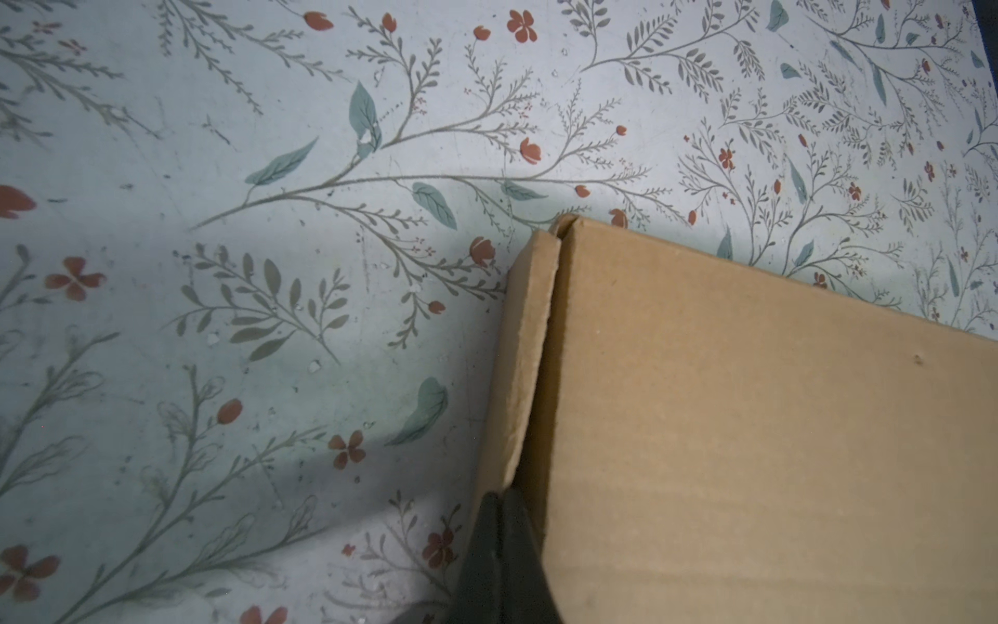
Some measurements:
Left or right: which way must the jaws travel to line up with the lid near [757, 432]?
Right.
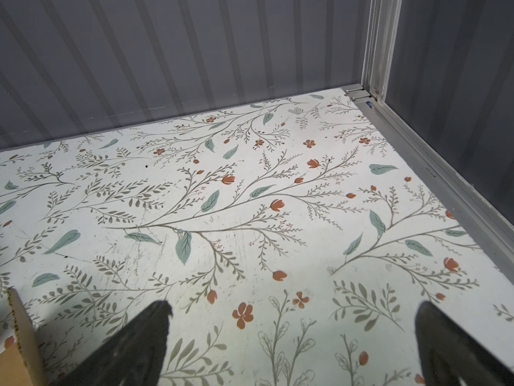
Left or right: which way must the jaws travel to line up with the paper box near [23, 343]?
Left.
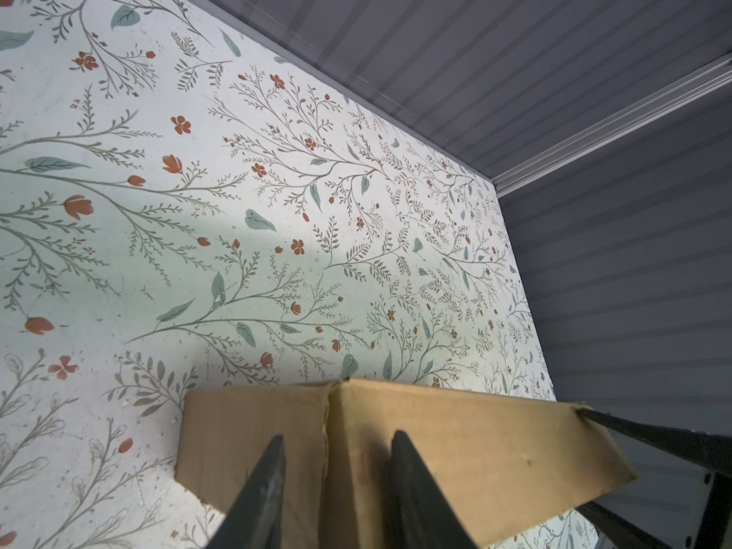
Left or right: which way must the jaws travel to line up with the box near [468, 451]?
Right.
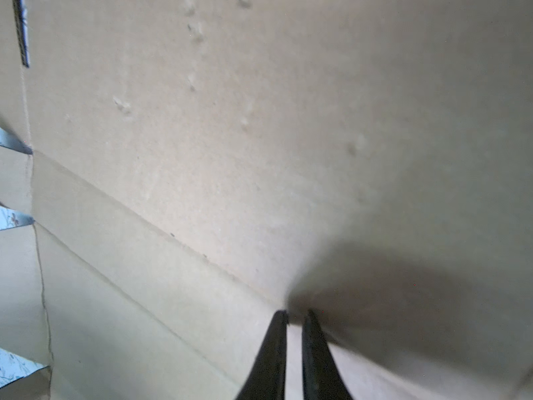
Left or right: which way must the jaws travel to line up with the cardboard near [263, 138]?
Left.
